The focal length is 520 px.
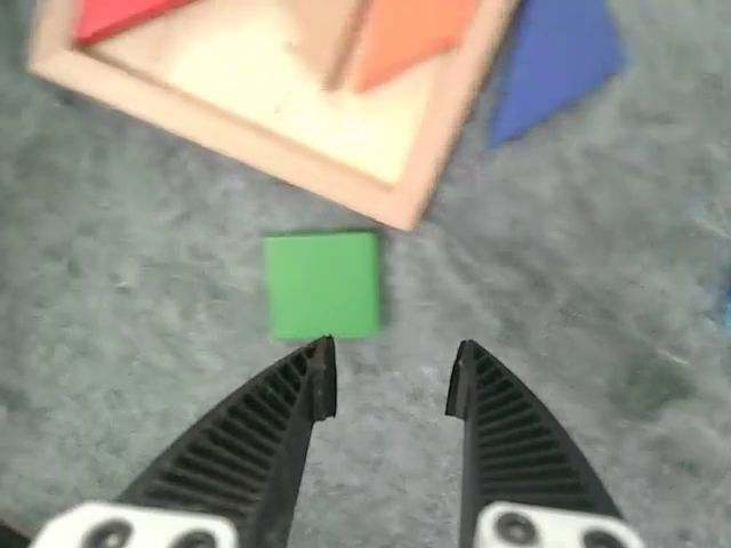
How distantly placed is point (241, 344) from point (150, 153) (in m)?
0.071

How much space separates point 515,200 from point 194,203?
107 mm

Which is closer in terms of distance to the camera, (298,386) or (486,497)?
(486,497)

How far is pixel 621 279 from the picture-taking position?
0.601 ft

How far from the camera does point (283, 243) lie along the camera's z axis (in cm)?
17.2

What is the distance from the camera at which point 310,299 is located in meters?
0.175

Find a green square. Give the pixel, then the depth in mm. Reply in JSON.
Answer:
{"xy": [322, 287], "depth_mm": 174}

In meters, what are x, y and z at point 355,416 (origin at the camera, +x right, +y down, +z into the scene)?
(-0.001, 0.055, 0.194)

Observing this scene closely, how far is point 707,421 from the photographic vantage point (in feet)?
0.653

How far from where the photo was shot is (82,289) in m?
0.178

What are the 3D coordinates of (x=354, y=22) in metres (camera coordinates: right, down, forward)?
(-0.002, -0.072, 0.152)

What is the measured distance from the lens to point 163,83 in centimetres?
15.7

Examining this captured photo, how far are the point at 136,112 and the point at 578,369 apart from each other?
0.173 meters

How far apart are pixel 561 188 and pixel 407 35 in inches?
2.81

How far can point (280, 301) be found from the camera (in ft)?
0.575

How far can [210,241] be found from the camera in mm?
175

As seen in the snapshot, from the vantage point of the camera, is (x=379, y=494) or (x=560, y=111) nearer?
(x=560, y=111)
